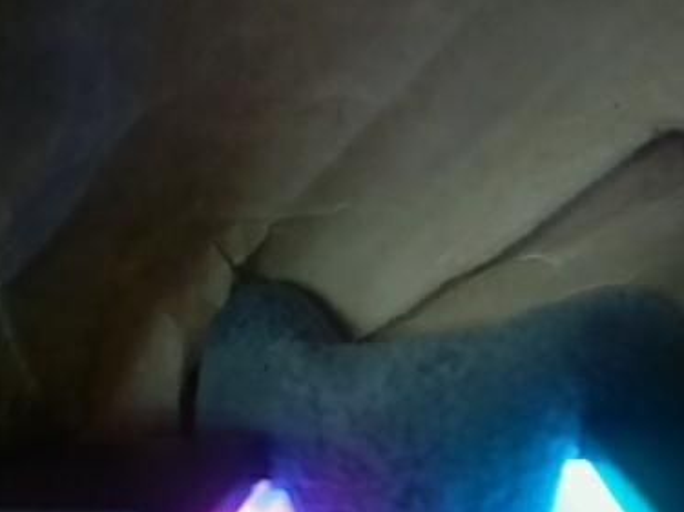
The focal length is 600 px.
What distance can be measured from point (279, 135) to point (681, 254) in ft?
0.163

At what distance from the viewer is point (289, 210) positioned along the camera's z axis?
3.07 inches

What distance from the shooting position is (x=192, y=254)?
0.080 m

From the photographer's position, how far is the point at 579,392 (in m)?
0.065

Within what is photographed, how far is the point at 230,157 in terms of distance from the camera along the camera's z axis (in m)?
0.076

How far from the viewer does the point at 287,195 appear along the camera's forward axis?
0.077 metres

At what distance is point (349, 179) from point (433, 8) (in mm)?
22

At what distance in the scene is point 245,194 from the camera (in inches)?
3.06

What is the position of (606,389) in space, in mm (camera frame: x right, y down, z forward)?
(29, 15, 64)

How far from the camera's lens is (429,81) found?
6.9 cm

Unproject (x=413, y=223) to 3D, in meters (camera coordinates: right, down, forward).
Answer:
(0.009, -0.004, 0.073)

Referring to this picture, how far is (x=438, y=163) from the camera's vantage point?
0.071 m

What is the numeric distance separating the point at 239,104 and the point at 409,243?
0.026 meters

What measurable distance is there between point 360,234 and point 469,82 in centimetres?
2.2

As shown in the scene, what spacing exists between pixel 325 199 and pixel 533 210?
0.084ft

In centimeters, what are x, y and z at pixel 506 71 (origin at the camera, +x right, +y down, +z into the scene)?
(1.9, -2.1, 6.8)

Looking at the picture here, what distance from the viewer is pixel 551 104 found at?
0.067m

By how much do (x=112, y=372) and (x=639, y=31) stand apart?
2.97 inches
